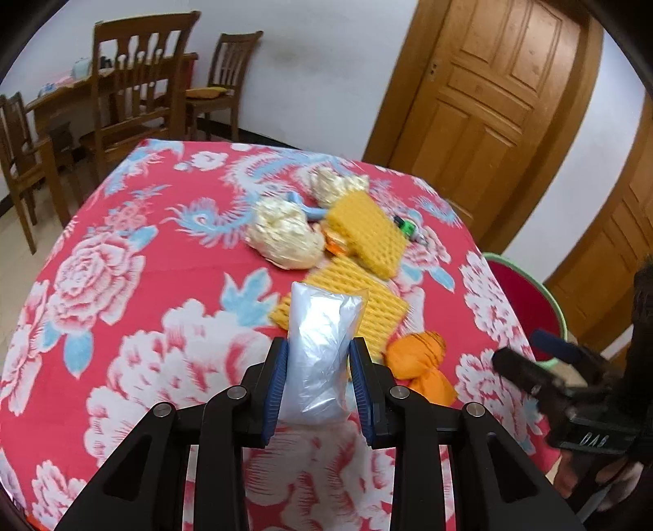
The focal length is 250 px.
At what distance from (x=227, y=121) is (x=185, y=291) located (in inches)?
78.21

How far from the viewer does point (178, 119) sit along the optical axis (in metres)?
0.93

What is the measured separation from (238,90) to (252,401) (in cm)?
184.5

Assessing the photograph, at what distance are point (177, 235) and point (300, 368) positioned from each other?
0.19m

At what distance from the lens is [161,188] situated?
0.841ft

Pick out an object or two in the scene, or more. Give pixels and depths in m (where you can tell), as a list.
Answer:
- red flowered tablecloth [143, 286]: 0.169 m
- clear plastic bag [320, 351]

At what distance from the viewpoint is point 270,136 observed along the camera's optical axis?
1.55m

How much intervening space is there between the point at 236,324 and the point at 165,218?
15.1 cm

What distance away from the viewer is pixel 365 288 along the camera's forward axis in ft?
0.65

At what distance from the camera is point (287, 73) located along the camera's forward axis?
3.907ft

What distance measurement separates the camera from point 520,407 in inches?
6.78

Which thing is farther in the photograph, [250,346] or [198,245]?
[198,245]

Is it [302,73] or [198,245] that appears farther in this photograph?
[302,73]

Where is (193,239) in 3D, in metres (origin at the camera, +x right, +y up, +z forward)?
(-0.120, 0.038, 0.215)

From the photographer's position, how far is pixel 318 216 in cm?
26.6

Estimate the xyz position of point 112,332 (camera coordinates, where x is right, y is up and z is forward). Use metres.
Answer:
(-0.154, -0.039, 0.137)

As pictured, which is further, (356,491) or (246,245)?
(246,245)

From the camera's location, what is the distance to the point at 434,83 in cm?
104.1
